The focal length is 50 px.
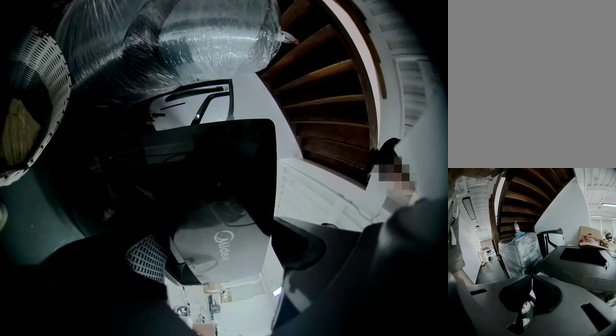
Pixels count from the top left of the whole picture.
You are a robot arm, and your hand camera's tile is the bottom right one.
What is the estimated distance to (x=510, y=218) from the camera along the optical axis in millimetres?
1058

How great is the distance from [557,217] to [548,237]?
742 millimetres

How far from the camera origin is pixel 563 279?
0.661 ft

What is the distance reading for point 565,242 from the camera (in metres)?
1.319

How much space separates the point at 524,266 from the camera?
64.2 cm

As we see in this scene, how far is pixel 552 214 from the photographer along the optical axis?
1.188 meters

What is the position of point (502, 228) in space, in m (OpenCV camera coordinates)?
(-0.776, -0.609, 1.156)

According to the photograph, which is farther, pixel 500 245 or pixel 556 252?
pixel 500 245

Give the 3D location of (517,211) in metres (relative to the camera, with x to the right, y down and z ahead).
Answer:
(-0.326, -0.891, 0.915)

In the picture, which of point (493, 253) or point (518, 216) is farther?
point (493, 253)

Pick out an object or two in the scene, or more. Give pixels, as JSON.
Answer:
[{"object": "cardboard box", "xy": [590, 238]}]

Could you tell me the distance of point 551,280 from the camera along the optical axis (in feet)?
0.265

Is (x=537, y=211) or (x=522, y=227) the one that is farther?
(x=522, y=227)

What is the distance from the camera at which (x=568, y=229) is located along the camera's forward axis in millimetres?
1107

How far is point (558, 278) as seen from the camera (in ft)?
0.716

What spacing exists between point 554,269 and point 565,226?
4.549 ft

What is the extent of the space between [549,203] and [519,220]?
0.984 meters

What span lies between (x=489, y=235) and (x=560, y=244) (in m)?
6.891
